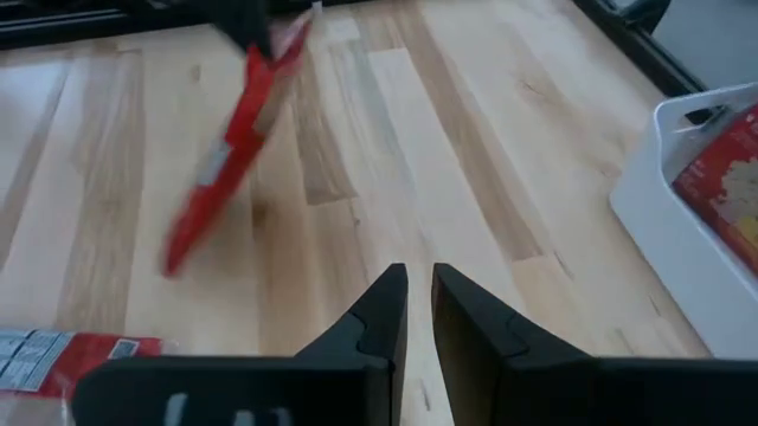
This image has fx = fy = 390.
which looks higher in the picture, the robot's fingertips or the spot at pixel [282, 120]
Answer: the spot at pixel [282, 120]
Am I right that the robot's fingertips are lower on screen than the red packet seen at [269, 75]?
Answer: yes
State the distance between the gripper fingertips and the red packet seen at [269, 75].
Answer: around 14 centimeters
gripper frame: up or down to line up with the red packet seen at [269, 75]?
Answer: up
